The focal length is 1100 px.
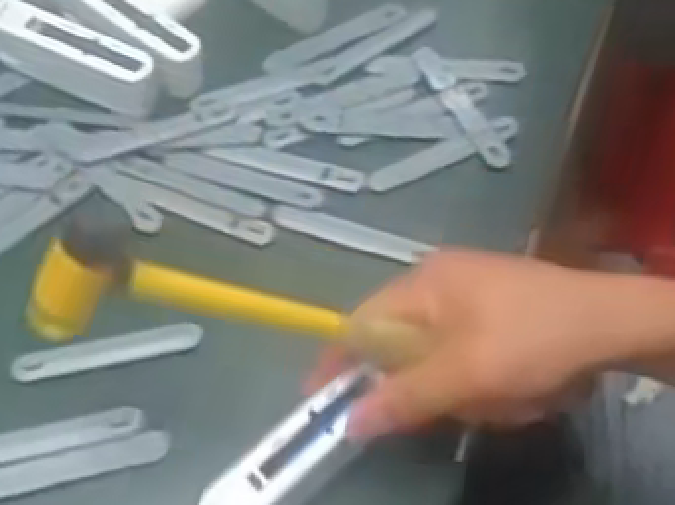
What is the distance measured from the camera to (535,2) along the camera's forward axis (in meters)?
0.681

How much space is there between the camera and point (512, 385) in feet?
1.601

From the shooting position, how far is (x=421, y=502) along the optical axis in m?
0.527

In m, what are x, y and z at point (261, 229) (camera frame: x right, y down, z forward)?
(-0.041, -0.013, 0.601)

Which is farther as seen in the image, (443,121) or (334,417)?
(443,121)

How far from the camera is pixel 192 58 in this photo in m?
0.619

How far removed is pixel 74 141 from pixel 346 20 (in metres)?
0.179

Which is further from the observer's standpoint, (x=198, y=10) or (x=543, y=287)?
(x=198, y=10)

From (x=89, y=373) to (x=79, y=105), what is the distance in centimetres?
16.9

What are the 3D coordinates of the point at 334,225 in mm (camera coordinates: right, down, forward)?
(-2, -15, 602)

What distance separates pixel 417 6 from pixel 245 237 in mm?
188

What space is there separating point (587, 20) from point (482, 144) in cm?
12.1

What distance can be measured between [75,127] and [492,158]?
0.783ft

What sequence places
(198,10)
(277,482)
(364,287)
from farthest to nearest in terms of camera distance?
(198,10) > (364,287) > (277,482)

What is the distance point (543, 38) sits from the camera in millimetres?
672

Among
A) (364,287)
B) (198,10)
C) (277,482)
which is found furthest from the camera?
(198,10)

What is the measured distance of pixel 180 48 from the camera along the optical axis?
61.9 centimetres

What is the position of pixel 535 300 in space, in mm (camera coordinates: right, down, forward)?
(87, 21, 487)

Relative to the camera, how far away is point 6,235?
1.960 ft

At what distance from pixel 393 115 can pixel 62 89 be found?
195 mm

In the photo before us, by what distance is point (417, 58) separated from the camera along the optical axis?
660mm

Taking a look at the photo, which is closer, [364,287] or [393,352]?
[393,352]

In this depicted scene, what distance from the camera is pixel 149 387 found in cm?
56.0
